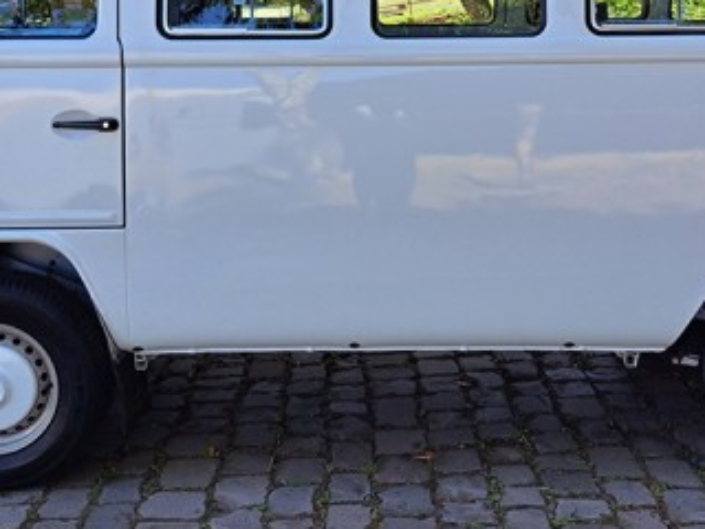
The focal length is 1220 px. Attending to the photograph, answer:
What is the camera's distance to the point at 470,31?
4.35m

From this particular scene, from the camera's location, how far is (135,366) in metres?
4.91

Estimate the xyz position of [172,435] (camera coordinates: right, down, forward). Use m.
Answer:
(-0.76, 0.71, 5.29)

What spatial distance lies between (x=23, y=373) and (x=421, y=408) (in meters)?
1.80

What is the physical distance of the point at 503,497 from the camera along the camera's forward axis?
464 centimetres

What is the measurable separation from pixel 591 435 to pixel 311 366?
155cm

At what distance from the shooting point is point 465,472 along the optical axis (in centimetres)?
486

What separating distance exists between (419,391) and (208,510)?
148cm

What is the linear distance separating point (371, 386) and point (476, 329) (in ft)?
4.55

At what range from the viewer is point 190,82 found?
14.3 ft

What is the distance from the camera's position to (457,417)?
544 centimetres

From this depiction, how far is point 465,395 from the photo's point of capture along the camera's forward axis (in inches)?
225

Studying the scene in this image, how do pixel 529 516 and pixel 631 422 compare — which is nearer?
pixel 529 516

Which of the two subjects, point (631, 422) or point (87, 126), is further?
point (631, 422)

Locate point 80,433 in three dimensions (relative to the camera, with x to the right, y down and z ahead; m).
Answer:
(-1.01, 0.62, 4.68)

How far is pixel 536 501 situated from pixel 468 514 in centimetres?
28

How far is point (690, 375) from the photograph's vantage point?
5681 mm

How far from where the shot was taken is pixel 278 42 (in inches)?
171

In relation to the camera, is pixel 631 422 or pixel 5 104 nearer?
pixel 5 104

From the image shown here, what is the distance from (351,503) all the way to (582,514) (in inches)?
32.8

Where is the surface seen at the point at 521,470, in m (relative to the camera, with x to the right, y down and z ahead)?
(0.65, 0.78, 4.86)
